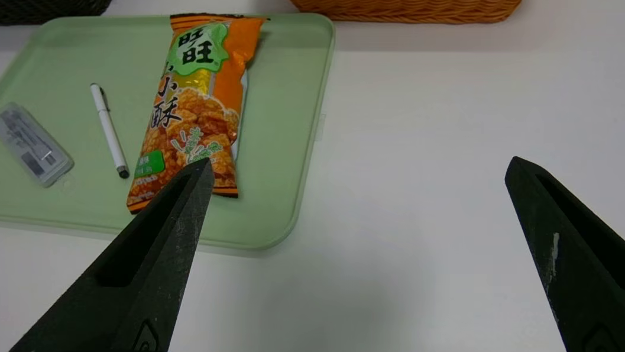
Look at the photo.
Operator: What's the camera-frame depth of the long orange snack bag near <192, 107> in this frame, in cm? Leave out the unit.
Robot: 31.7
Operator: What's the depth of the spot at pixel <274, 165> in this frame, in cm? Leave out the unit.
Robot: 33.5
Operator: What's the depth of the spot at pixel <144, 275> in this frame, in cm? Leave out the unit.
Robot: 7.5
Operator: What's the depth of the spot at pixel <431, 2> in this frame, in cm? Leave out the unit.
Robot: 36.5
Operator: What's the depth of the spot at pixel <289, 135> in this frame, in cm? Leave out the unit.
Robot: 34.9
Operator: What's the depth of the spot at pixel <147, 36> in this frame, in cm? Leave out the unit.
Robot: 45.8
